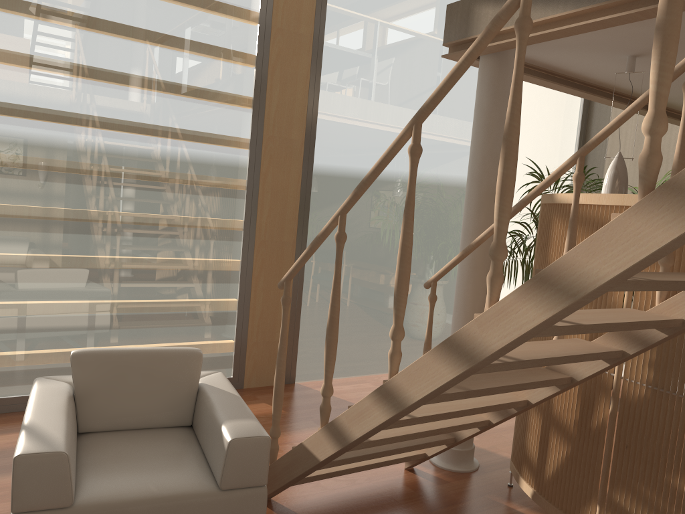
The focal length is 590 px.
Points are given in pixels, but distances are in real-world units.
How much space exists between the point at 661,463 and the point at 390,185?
330 centimetres

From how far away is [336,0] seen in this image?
4.69 metres

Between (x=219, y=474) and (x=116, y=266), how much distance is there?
7.14ft

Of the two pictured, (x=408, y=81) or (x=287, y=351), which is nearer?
(x=287, y=351)

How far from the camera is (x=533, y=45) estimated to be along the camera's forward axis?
11.0 feet

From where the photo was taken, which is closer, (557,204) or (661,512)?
(661,512)

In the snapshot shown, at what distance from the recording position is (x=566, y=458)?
2.78 m

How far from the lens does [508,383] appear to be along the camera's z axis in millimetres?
2340

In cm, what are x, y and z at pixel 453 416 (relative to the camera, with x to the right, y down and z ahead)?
(46, 66, 247)

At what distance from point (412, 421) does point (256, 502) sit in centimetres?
68

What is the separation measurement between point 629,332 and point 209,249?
294 centimetres

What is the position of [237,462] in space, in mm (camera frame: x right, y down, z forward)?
(-398, 778, 2244)

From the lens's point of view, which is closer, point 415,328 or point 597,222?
point 597,222

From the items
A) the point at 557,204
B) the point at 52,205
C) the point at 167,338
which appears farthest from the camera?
the point at 167,338

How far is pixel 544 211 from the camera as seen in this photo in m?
3.15

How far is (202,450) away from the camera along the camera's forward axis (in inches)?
101

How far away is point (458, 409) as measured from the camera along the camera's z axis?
98.3 inches

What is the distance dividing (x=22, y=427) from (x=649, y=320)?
2270 millimetres

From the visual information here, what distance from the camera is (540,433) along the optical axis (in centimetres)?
297

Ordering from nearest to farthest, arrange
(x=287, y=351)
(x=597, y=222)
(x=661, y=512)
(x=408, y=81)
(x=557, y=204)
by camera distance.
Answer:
1. (x=661, y=512)
2. (x=597, y=222)
3. (x=557, y=204)
4. (x=287, y=351)
5. (x=408, y=81)

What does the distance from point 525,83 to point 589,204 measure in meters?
3.66

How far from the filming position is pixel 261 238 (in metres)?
4.56

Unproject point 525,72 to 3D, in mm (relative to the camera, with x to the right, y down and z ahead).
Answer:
(1170, -1178, 3793)
